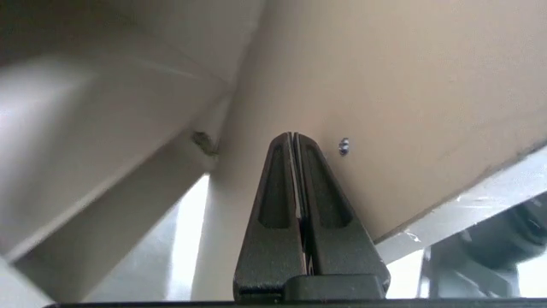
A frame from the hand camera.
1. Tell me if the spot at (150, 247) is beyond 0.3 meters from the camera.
Yes.
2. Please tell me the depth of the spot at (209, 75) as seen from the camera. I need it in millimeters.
460 millimeters.
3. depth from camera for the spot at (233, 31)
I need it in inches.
15.9 inches.
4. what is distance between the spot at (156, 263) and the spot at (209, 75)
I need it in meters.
0.502 meters.
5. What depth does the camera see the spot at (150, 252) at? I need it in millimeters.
699 millimeters.
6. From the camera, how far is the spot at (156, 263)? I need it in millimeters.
700 millimeters.
